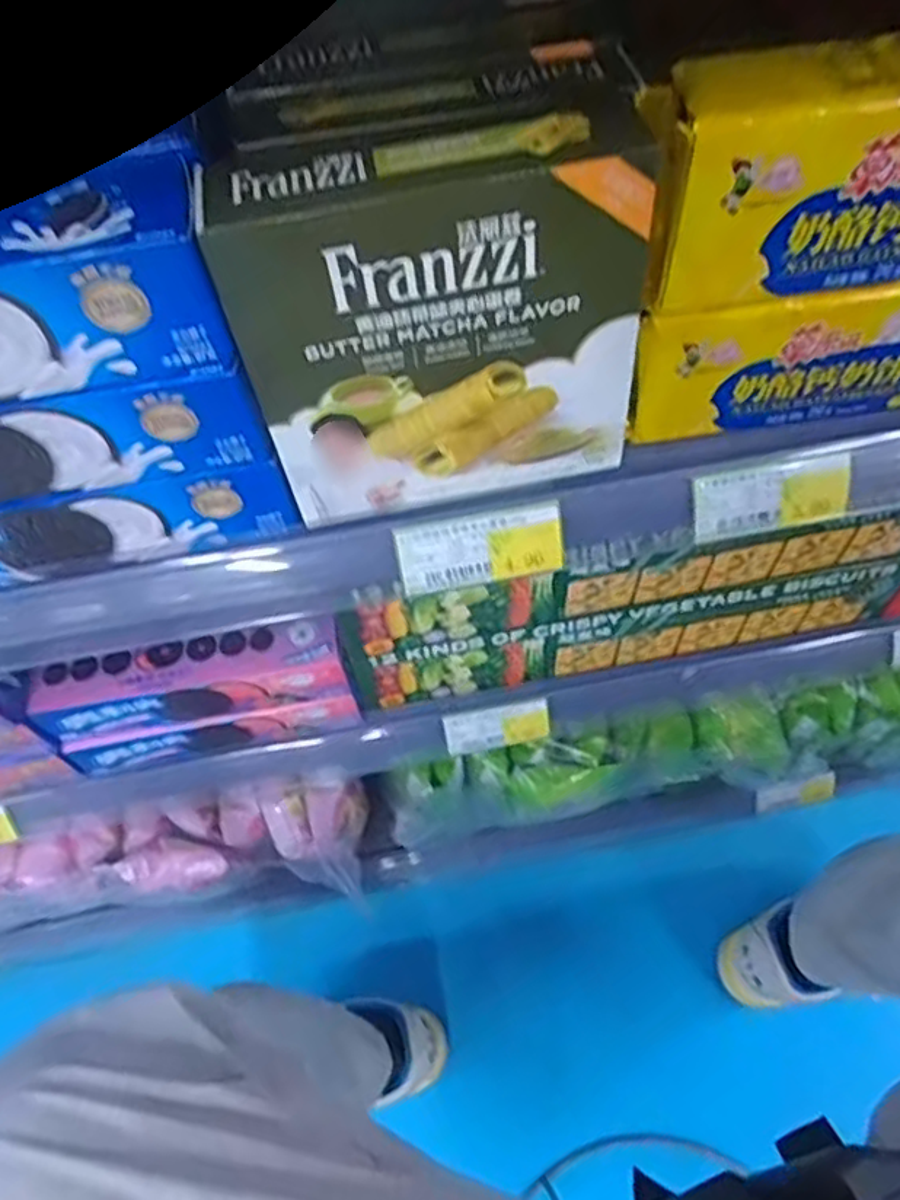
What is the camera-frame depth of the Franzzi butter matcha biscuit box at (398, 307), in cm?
34.0
